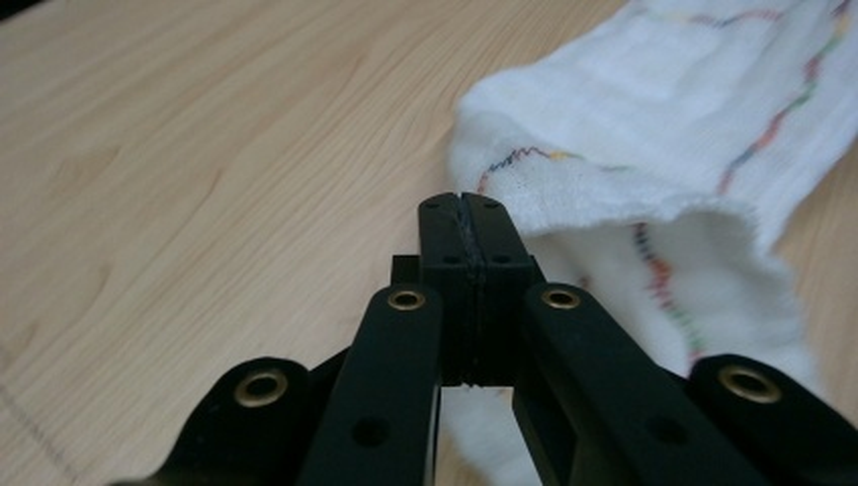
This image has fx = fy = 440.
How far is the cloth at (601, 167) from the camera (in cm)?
18.5
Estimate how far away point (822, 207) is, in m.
0.192
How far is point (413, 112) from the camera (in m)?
0.237
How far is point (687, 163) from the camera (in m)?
0.197
